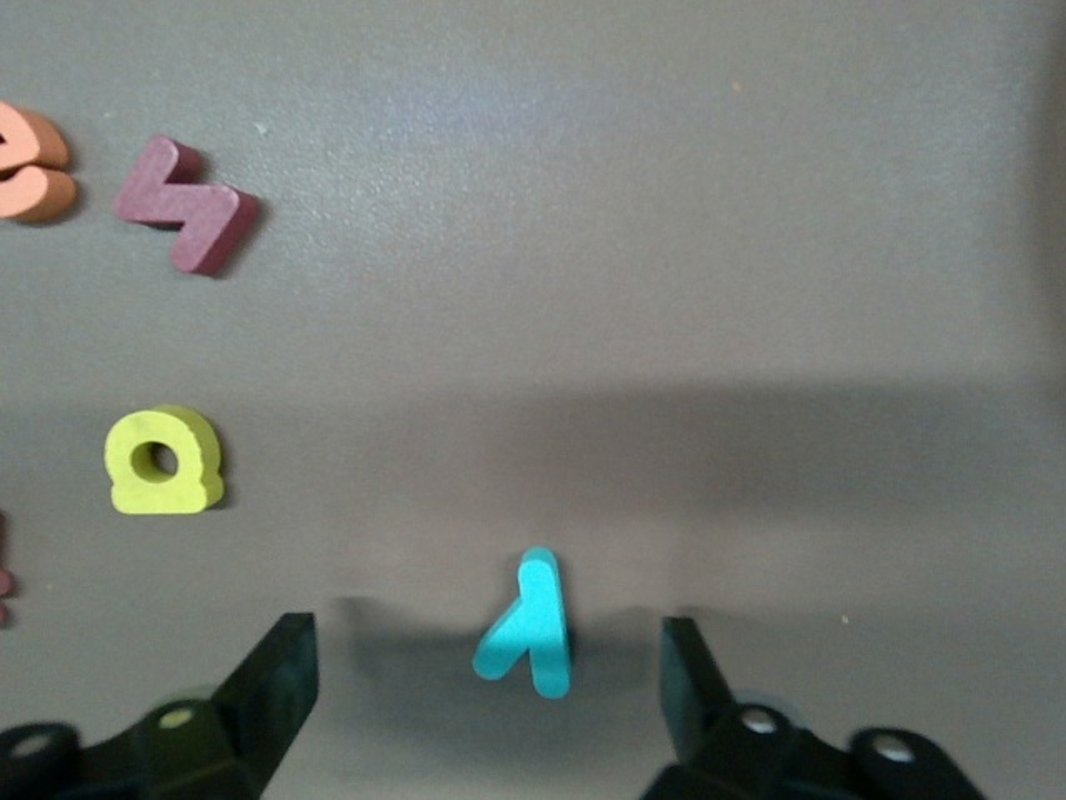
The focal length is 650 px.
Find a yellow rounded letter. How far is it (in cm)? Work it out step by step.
Pixel: (164, 462)
Opposite edges: (104, 460), (222, 460)
Size in pixels = 222 − 104 = 118 px
Physical size ≈ 2.7 cm
Distance = focal length × physical size ÷ size in pixels = 650 × 2.7 ÷ 118 = 14.9 cm
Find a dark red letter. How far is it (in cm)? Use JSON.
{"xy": [189, 204], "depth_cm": 14.0}
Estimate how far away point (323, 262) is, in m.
0.148
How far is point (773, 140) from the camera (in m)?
0.136
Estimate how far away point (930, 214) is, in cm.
13.6
